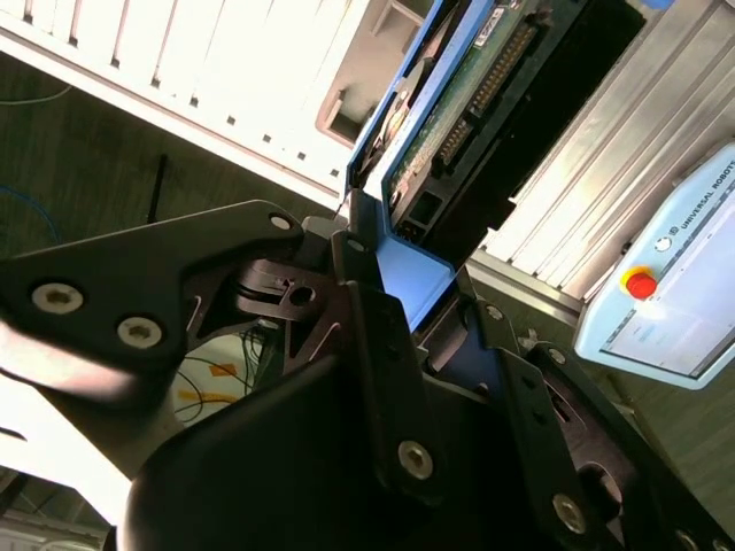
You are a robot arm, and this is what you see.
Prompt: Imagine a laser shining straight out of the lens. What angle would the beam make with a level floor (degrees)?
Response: 58

